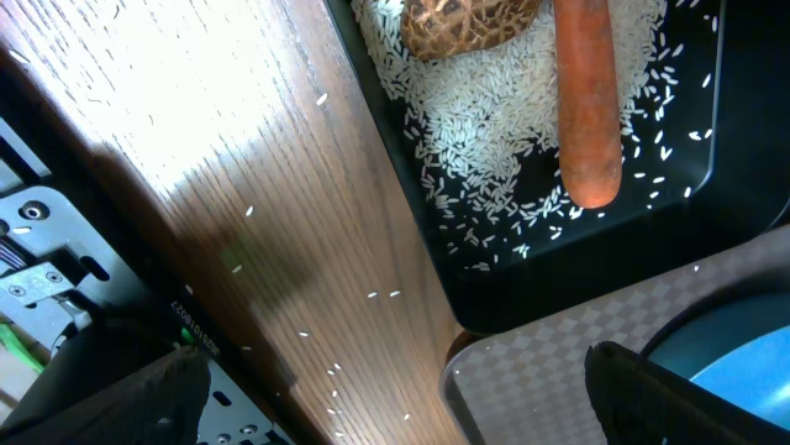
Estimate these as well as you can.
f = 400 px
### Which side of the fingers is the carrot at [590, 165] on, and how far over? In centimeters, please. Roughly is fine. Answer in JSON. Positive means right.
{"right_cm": 9}

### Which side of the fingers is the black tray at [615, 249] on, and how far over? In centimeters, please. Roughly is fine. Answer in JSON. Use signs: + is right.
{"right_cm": 13}

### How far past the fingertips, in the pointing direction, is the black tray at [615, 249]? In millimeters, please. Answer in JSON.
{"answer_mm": 141}

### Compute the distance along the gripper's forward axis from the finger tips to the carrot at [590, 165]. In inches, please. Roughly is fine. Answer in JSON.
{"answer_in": 4}

